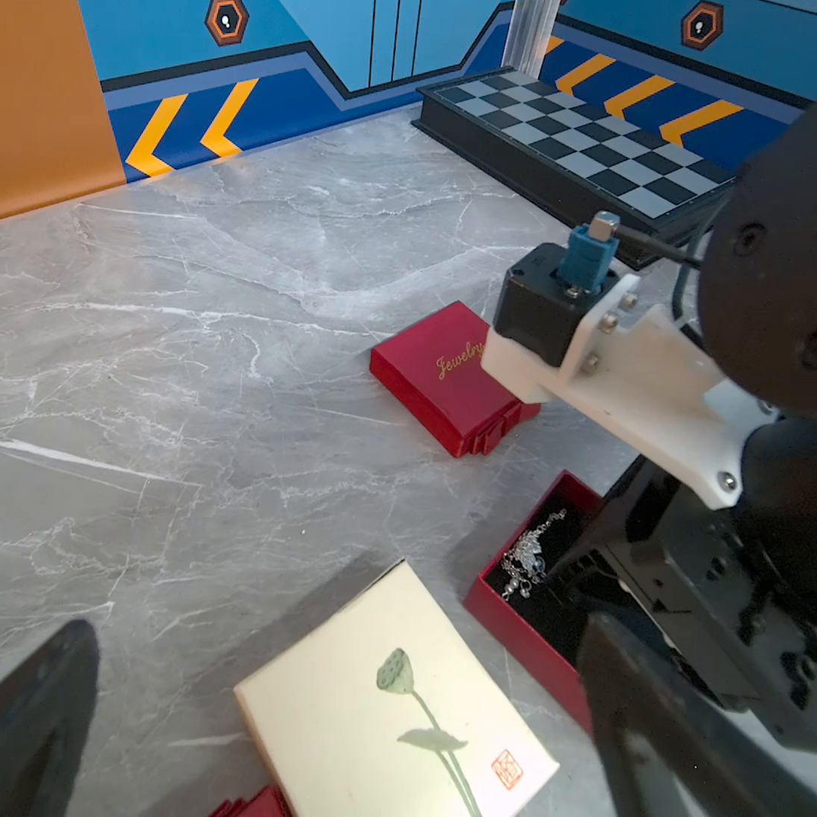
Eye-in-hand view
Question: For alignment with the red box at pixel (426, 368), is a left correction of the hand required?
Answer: no

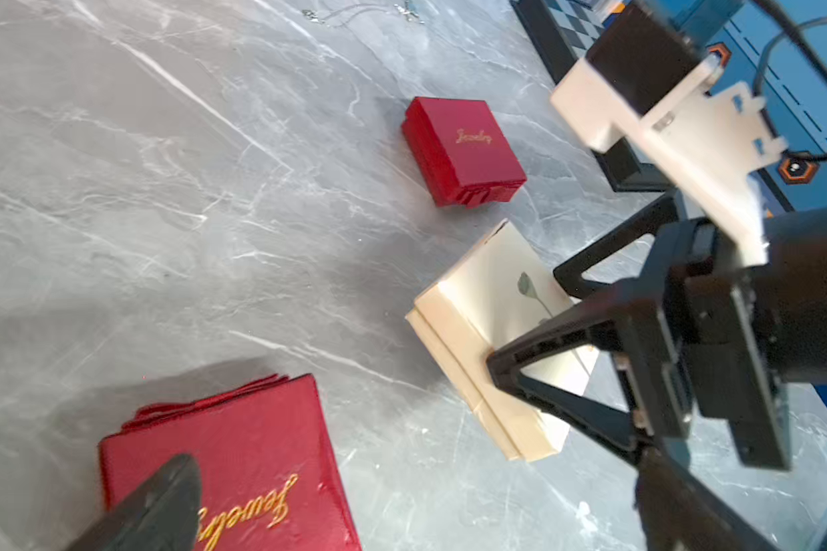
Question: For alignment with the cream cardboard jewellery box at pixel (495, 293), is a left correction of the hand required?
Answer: no

